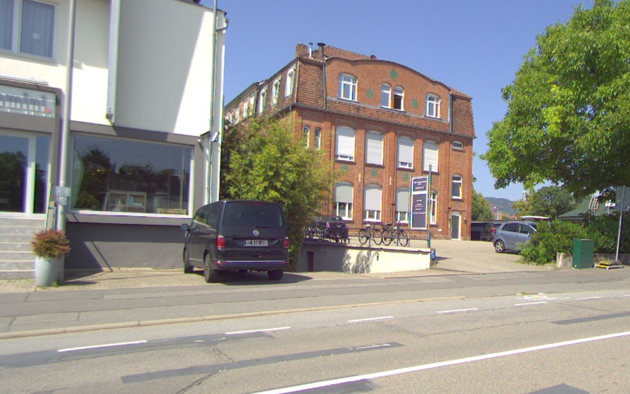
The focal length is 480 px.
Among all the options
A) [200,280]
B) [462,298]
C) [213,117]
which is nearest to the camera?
[462,298]

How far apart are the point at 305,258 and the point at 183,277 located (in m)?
12.7

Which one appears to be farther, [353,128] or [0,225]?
[353,128]

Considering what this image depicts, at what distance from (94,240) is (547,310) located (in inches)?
501

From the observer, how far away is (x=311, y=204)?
17884mm

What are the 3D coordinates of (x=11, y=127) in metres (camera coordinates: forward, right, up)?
(14.28, -8.13, 1.80)

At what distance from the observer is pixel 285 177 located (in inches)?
662

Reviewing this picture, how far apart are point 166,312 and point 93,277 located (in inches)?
202

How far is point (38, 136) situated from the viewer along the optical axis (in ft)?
48.8

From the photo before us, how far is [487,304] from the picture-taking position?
32.6 feet

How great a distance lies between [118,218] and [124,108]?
125 inches

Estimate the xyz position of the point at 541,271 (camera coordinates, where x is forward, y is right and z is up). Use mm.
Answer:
(16123, 8065, -2552)

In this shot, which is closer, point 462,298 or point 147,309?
point 147,309

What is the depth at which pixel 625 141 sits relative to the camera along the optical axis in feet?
52.5

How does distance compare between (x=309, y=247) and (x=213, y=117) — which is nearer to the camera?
(x=213, y=117)

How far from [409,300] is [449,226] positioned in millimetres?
31411

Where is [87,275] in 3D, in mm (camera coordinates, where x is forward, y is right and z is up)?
(13534, -5972, -2023)

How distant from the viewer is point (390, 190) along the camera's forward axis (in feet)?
124

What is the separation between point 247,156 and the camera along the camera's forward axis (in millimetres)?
17402

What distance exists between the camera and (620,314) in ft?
27.3

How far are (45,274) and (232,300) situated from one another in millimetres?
4053

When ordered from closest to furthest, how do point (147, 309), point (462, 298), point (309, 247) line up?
point (147, 309)
point (462, 298)
point (309, 247)

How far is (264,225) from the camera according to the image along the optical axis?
1183 centimetres
